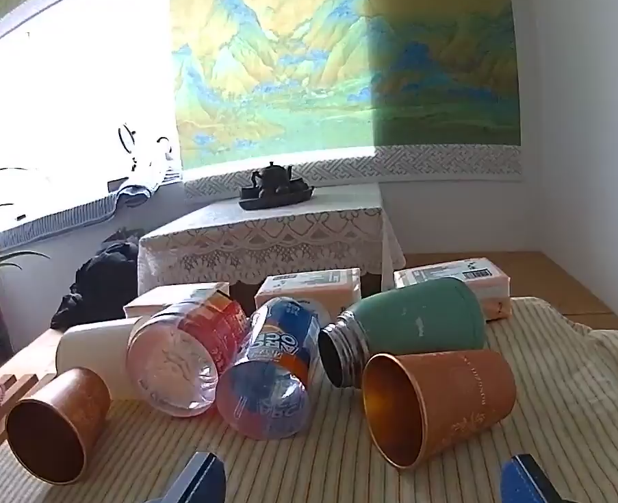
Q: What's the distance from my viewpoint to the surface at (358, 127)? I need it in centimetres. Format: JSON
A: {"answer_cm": 171.4}
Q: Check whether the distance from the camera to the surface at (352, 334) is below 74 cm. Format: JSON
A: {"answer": true}
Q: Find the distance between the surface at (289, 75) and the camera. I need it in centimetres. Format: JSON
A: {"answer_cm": 169.1}
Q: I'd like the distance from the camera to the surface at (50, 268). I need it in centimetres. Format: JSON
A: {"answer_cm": 205.0}
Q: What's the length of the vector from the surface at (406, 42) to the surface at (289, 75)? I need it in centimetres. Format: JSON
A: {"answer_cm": 49.9}
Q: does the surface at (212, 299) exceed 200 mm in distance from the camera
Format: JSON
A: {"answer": true}
